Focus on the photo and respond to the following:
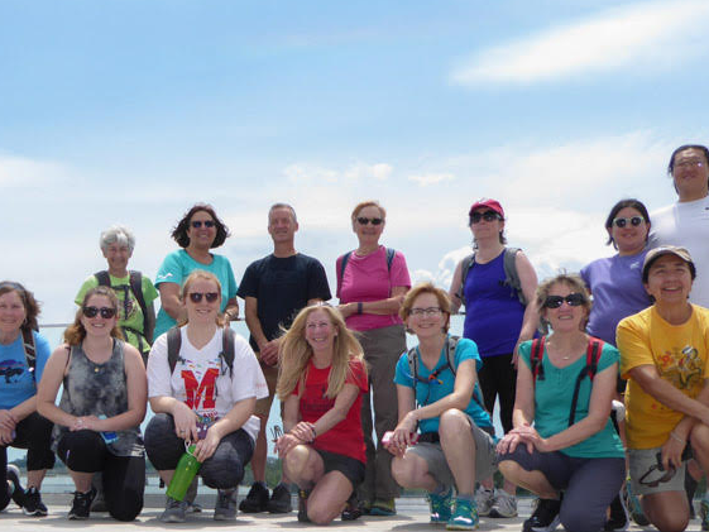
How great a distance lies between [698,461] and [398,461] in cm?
136

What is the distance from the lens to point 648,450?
4.33 m

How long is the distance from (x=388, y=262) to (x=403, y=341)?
47 centimetres

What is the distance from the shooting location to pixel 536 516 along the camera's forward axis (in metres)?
4.24

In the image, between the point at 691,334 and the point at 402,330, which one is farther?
the point at 402,330

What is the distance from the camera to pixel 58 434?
506 cm

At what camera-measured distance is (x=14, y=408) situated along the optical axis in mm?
5130

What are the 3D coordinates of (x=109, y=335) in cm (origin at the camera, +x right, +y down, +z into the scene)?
(-129, 37, 506)

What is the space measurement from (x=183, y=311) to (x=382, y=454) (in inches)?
54.3

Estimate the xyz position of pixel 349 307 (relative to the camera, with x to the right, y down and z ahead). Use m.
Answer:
(-0.03, 0.23, 5.41)

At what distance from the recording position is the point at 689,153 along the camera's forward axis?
5.11m

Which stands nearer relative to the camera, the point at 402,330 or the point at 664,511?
the point at 664,511

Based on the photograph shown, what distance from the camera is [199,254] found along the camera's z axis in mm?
5689

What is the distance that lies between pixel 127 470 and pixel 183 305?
3.18 ft

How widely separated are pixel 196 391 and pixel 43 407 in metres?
0.82

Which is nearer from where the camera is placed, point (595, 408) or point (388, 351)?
point (595, 408)

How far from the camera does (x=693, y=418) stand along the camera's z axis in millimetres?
4207

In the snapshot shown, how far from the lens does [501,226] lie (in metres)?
5.29

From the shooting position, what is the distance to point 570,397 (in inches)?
167

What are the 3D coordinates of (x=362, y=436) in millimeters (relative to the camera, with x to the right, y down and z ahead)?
(39, 871, 4899)

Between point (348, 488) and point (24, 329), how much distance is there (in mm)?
2072
